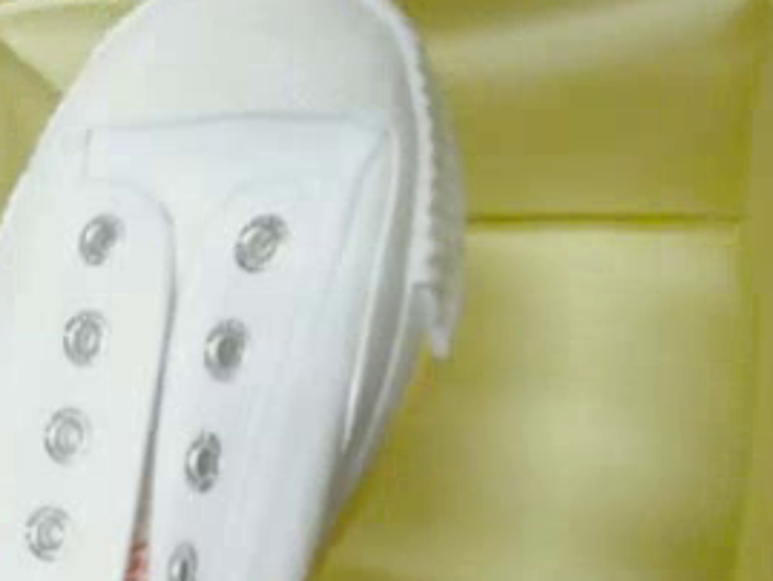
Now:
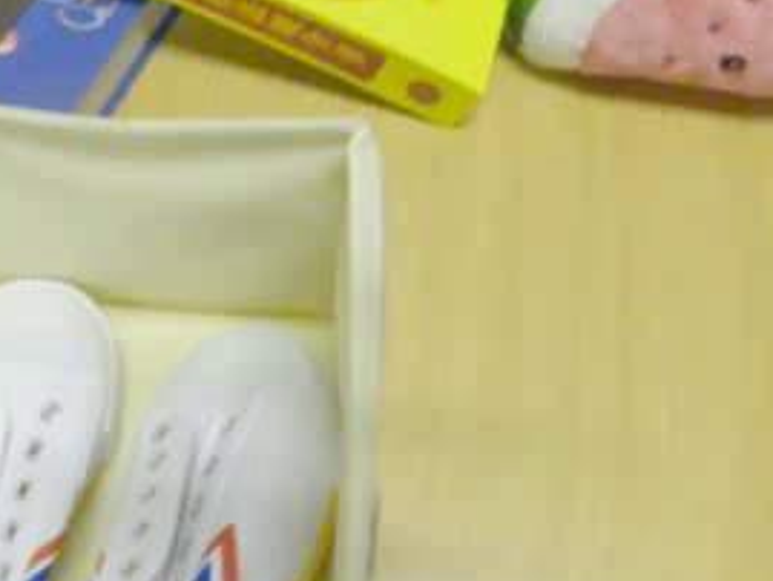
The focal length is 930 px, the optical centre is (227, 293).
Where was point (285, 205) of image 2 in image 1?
[679, 56]
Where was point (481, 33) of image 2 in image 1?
out of view
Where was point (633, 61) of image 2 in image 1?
out of view
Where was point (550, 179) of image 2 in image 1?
out of view
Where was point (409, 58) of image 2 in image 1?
out of view
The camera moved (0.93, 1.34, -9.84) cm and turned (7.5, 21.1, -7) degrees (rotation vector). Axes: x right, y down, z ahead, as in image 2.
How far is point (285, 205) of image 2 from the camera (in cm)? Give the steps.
Match in image 1: (679, 56)
Lens distortion: too large to triangulate
Depth ≈ 30.9 cm
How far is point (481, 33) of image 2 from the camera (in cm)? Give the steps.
Match in image 1: out of view, so can't triangulate
Depth ≈ 44.7 cm
